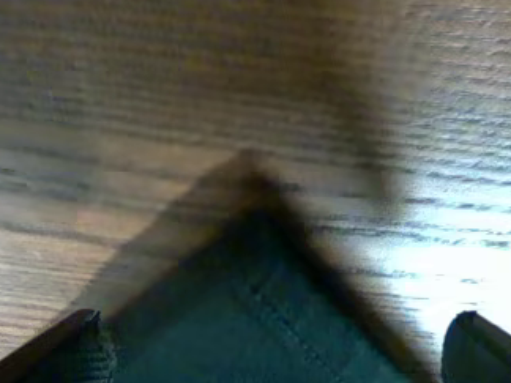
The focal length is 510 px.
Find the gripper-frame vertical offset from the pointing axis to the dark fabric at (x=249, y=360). Down 26 mm.
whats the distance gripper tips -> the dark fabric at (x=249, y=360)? Around 33 mm.
